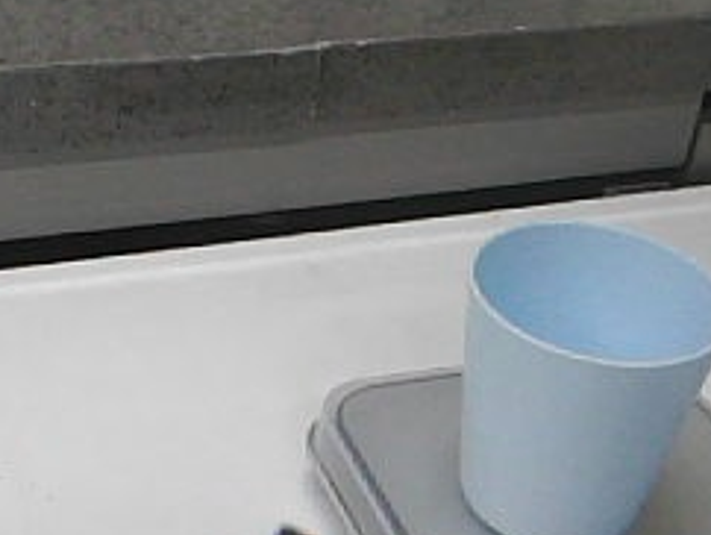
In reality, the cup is 6.6 centimetres wide.
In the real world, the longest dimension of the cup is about 10.0 centimetres.
